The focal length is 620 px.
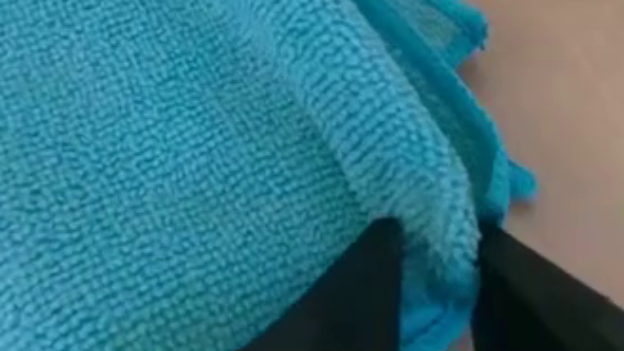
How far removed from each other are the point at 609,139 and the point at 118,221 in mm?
94

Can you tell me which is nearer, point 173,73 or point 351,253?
point 351,253

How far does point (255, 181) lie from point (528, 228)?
0.052 metres

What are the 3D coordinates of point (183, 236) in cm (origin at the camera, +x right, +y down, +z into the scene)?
(-2.2, 1.0, 11.0)

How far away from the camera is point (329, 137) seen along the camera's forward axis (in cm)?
10.9

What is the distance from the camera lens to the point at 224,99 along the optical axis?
0.391 ft

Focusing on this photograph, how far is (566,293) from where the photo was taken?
0.071 meters

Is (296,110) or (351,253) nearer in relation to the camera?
(351,253)

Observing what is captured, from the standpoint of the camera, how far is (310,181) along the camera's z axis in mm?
111

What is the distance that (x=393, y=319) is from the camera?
8.3 cm

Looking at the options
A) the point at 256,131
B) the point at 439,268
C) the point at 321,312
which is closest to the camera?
the point at 321,312

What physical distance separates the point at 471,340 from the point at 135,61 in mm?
83

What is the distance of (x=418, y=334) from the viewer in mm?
101

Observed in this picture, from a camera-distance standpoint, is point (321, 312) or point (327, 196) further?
point (327, 196)

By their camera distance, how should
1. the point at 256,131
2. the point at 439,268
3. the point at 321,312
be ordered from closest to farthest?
the point at 321,312
the point at 439,268
the point at 256,131

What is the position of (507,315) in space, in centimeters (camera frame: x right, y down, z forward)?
(2.7, 1.9, 8.3)

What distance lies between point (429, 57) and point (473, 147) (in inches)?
0.76

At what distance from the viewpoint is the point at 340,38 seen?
0.108 meters

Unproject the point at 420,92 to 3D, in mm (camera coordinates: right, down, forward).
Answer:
(21, -16, 117)

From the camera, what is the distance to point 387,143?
0.334ft

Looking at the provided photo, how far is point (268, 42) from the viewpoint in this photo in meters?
0.116

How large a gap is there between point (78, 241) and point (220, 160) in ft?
0.091

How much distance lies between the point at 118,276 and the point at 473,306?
0.194 feet
